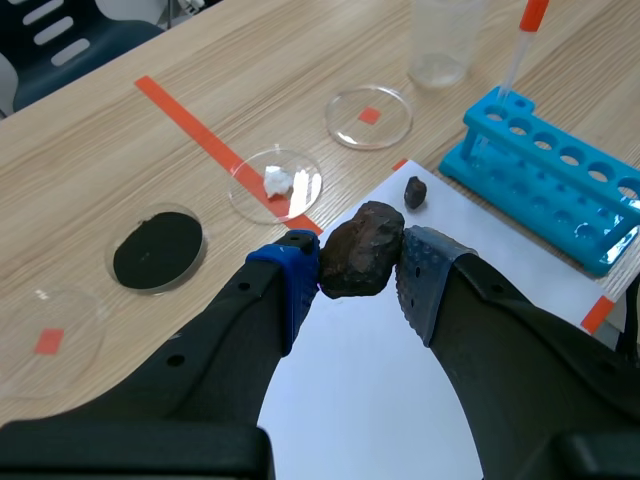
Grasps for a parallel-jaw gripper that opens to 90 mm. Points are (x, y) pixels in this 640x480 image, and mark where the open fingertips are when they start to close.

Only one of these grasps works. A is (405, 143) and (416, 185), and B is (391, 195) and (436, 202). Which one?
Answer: B

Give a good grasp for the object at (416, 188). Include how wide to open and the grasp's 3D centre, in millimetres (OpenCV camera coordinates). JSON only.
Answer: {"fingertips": [[392, 196], [436, 200]], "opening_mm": 39, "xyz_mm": [81, -43, 351]}

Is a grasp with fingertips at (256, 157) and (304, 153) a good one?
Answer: No

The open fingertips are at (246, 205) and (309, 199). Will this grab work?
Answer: No

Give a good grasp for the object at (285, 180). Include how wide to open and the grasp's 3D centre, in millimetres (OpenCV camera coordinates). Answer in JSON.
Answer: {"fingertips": [[255, 186], [302, 184]], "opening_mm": 45, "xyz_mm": [-41, -58, 370]}

